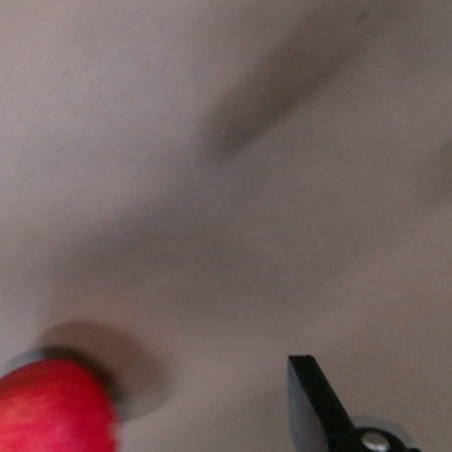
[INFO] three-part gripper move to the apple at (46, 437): left: 4.4 centimetres / down: 7.2 centimetres / forward: 7.3 centimetres
